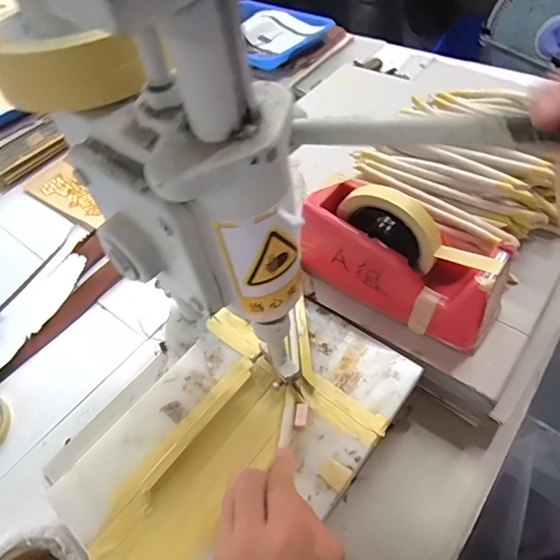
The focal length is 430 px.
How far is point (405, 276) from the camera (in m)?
0.376
